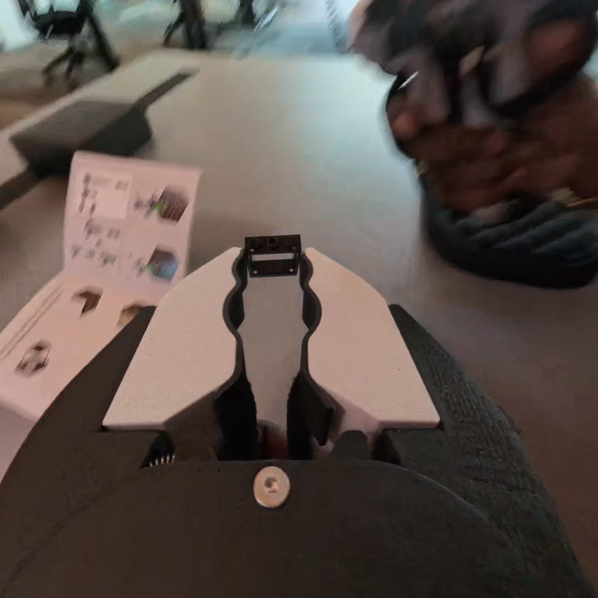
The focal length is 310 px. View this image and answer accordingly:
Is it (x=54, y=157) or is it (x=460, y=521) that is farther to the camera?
(x=54, y=157)

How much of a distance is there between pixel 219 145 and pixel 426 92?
31.1 cm

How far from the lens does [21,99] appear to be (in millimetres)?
2261

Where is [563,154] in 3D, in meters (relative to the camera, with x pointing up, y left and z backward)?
(0.079, -0.140, -0.172)

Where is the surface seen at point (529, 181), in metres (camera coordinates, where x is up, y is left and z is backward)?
(0.065, -0.123, -0.172)

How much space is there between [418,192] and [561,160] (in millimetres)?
142

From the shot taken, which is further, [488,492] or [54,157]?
[54,157]

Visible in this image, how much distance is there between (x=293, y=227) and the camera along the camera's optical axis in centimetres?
28.3

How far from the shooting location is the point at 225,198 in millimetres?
310

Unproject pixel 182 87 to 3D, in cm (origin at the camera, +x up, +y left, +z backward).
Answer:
(38.0, 20.9, -50.2)

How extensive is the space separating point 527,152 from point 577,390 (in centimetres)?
13.9

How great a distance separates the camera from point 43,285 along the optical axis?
245 millimetres

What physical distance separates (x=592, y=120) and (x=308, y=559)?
222 mm

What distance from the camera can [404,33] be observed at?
0.101 m

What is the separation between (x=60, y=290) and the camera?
237 millimetres

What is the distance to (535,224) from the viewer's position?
256 mm

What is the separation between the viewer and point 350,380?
7.4cm

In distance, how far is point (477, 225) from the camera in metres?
0.254

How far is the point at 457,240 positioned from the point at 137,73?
681 millimetres

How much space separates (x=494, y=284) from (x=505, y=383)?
7.8 centimetres
